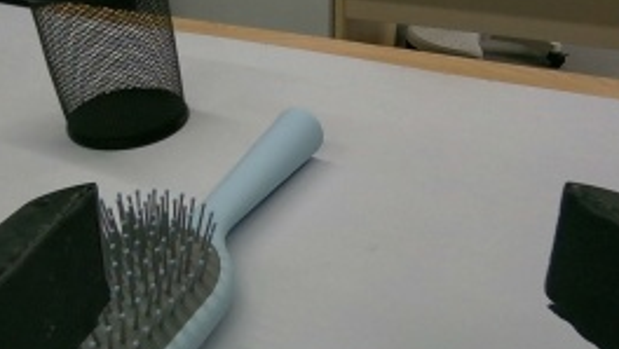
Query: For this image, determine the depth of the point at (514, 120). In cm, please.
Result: It's roughly 34.5 centimetres from the lens.
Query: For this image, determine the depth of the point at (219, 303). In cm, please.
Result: It's roughly 19.3 centimetres from the lens.
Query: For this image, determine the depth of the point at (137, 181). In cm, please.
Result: It's roughly 28.7 centimetres from the lens.
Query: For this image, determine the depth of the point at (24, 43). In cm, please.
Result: It's roughly 49.4 centimetres from the lens.
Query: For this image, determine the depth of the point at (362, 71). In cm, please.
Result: It's roughly 41.9 centimetres from the lens.
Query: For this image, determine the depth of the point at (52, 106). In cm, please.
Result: It's roughly 37.3 centimetres from the lens.
